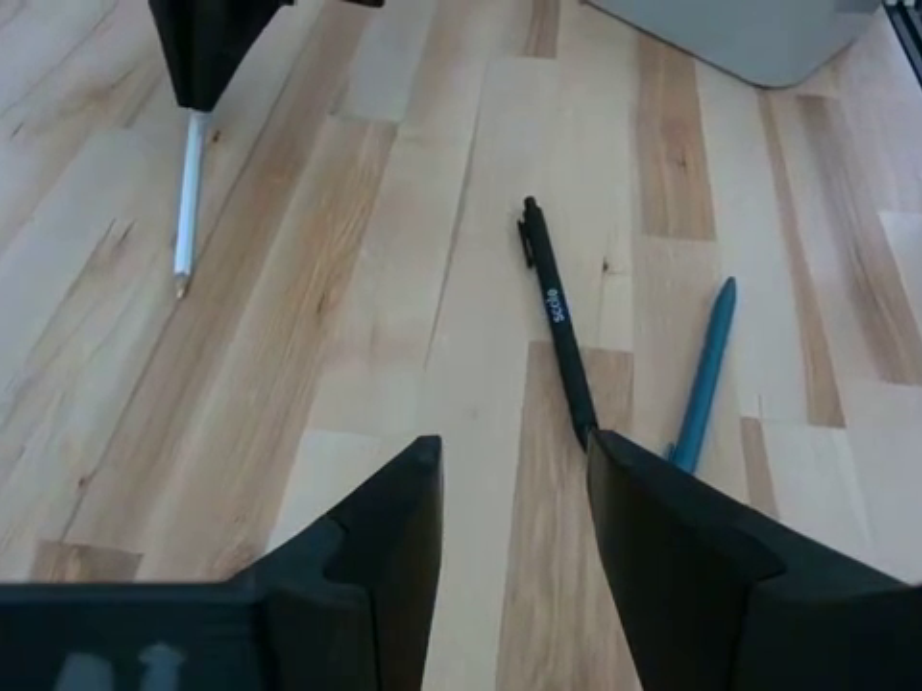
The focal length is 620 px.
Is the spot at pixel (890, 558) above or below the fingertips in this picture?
Below.
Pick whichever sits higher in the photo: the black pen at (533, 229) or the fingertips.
The black pen at (533, 229).
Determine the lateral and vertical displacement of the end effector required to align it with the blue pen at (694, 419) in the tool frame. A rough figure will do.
Right: 9 cm, down: 6 cm.
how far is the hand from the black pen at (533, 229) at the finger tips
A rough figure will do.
22 cm.
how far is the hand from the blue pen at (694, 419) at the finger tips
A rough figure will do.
17 cm.
